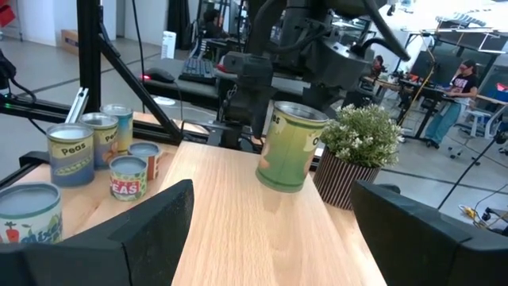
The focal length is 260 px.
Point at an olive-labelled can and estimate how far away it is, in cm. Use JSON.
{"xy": [297, 122], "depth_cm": 29.8}
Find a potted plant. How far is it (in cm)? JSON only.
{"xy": [360, 136], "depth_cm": 52.9}
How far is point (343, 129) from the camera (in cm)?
53.7
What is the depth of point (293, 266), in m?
0.221
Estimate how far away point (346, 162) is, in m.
0.547
